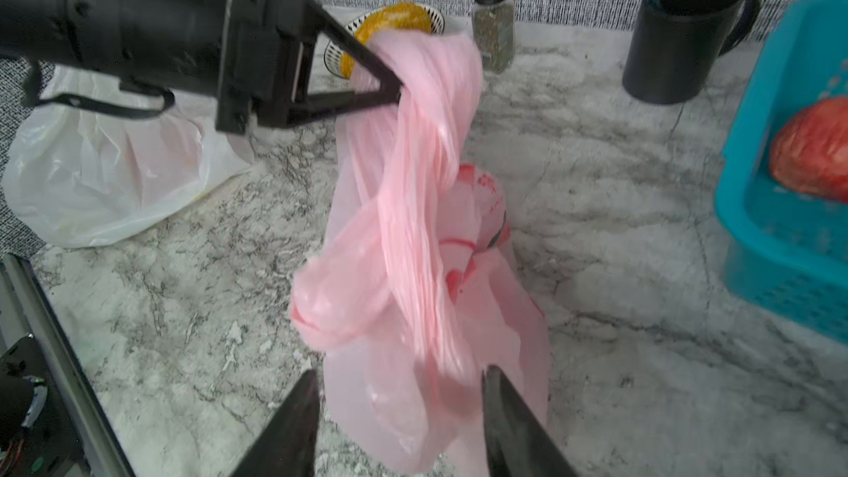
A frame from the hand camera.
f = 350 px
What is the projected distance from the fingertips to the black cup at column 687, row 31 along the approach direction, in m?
0.301 m
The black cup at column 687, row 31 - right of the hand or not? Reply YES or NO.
YES
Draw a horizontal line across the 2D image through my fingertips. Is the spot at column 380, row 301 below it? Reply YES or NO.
NO
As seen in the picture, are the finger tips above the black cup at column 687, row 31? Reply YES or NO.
NO
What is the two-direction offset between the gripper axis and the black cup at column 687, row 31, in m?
right: 0.272 m, then up: 0.069 m
